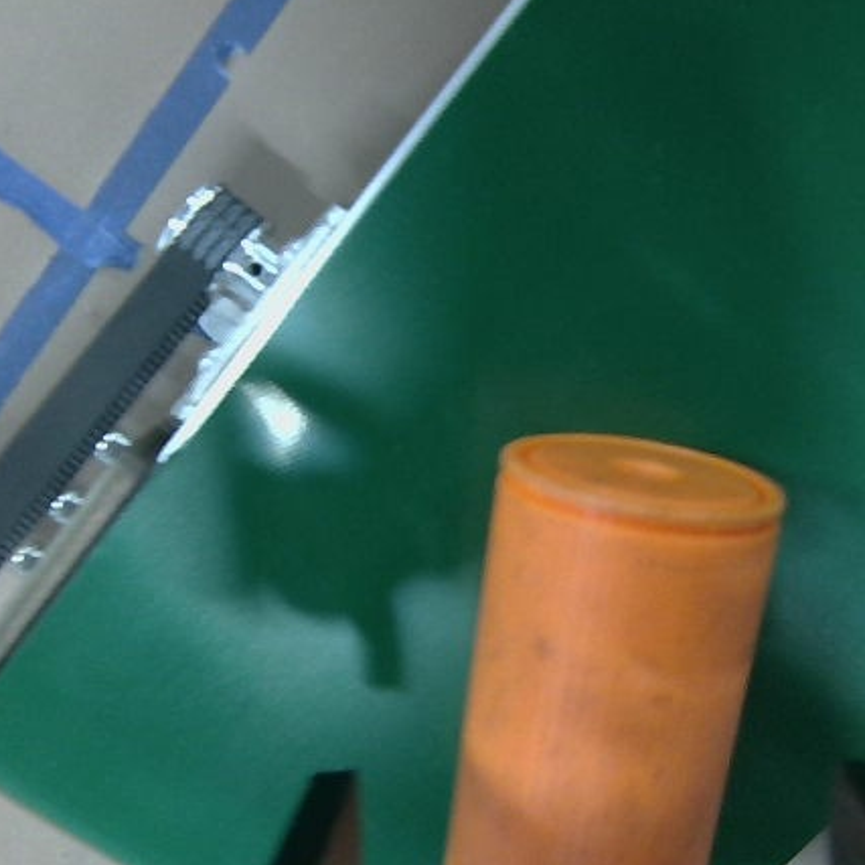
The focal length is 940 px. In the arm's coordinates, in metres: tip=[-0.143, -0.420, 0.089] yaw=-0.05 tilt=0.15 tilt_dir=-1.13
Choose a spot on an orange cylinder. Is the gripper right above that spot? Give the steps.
Orange cylinder: at (612, 687)
Going straight down, the gripper lands at: (588, 802)
Gap right in the picture ≈ 0.003 m
Gap up in the picture ≈ 0.027 m
Picture right, in the arm's axes = (cos(yaw), sin(yaw)) = (cos(-0.05), sin(-0.05)) = (0.999, -0.050)
Picture up, in the arm's axes = (-sin(yaw), cos(yaw)) = (0.050, 0.999)
Move = gap right × picture right + gap up × picture up = 0.003 × (0.999, -0.050) + 0.027 × (0.050, 0.999) = (0.004, 0.027) m
Target = tip + move = (-0.143, -0.420) + (0.004, 0.027) = (-0.139, -0.393) m
Distance to move = √(0.004² + 0.027²) = 0.027 m
Lined up (within 0.02 m)? 0.027 ≥ 0.02, so no
